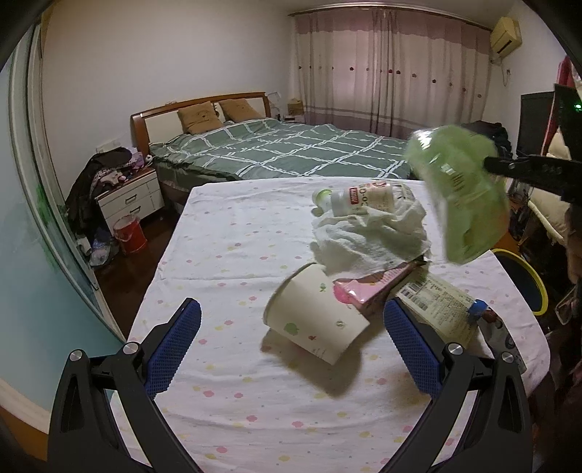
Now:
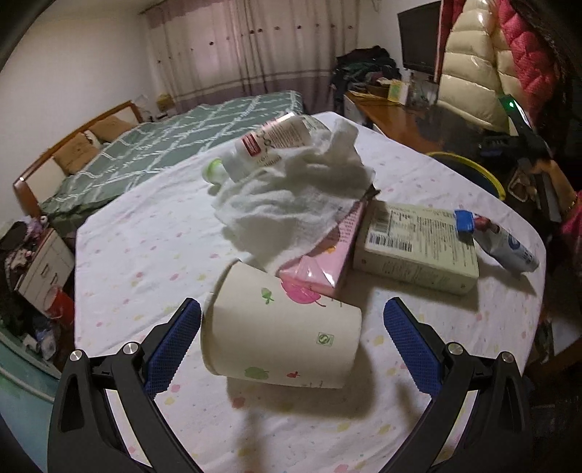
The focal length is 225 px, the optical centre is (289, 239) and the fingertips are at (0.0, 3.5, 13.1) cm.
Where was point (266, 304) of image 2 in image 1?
[319, 291]
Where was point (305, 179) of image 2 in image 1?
[377, 234]
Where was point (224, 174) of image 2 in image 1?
[328, 204]
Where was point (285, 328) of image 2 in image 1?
[323, 308]
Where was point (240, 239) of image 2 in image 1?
[322, 253]
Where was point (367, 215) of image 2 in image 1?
[409, 276]
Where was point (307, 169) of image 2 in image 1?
[381, 227]
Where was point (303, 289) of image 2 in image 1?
[344, 295]
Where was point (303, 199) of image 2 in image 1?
[370, 246]
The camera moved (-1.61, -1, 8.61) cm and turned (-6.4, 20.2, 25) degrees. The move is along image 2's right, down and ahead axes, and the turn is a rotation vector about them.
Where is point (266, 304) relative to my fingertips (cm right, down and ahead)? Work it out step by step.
Match in image 1: (319, 291)
Lens distortion: small
Without the rotation = (319, 291) rotated by (6.4, -20.2, -25) degrees = (255, 266)
Shift in y = 266 − 304 = -38 px
Pixels from centre = 266 − 239 = 27 px
Depth = (focal length × move down − pixels from centre × move ahead) ÷ shift = (225 × (-1) − 27 × 8.61) ÷ (-38) = (-225 − 232.47) ÷ (-38) = -457.47 ÷ (-38) = 12.0 cm
Right of the camera ≈ -1.3 cm
Down from the camera ≈ 3.6 cm
Offset = (right, down, depth) − fingertips = (-1.3, 3.6, 12.0) − (0.0, 3.5, 13.1) = (-1.3, 0.1, -1.1) cm
Is that point where the fingertips would close? yes
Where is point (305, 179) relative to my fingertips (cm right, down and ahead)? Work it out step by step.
Match in image 1: (377, 234)
Lens distortion: too large to triangulate
Depth ≈ 17.3 cm
Right of the camera ≈ 1.3 cm
Down from the camera ≈ -4.8 cm
Offset = (right, down, depth) − fingertips = (1.3, -4.8, 17.3) − (0.0, 3.5, 13.1) = (1.3, -8.3, 4.2) cm
Is that point where the fingertips would close? no
